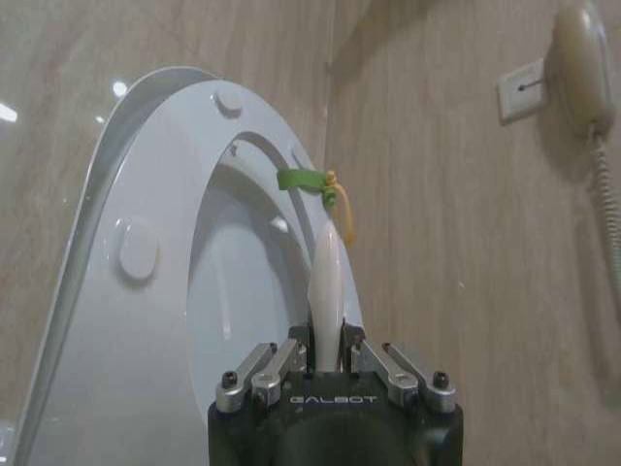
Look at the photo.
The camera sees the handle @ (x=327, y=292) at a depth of 19.0 centimeters.
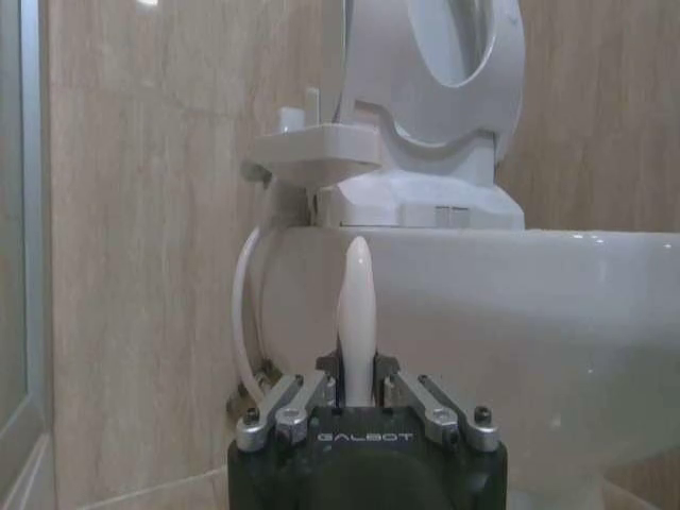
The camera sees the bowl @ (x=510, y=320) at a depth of 29.3 centimeters.
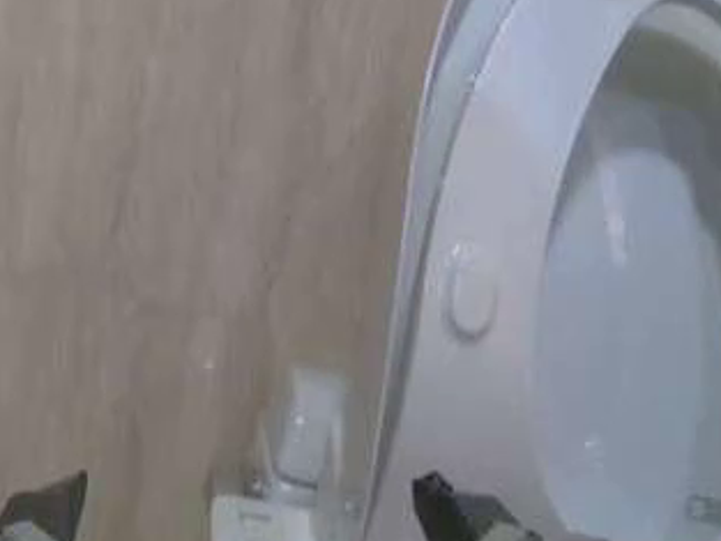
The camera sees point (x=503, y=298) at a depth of 53.5 centimeters.
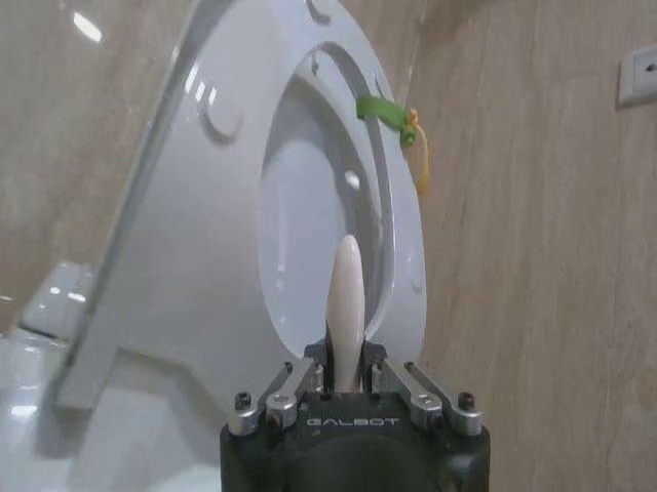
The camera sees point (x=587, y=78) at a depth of 71.7 centimeters.
